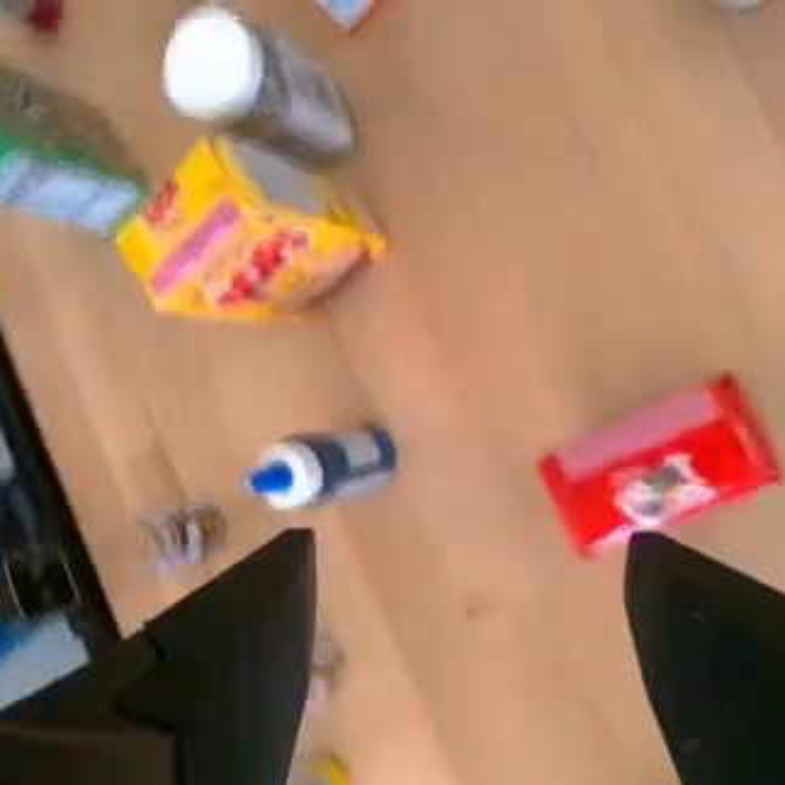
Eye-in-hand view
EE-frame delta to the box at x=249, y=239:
0.08 meters left, 0.01 meters up, 0.25 meters forward
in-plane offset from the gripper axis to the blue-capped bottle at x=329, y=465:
0.05 meters left, 0.09 meters down
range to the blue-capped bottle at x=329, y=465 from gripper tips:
0.26 meters
